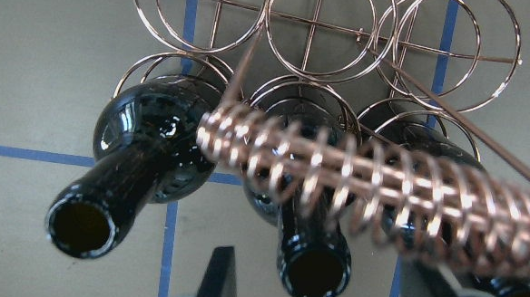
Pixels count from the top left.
Measure the gap from the fingertips to the coil-wrapped handle at (401, 194). Measure in inches. Say it as you would aloud. Answer: Three inches
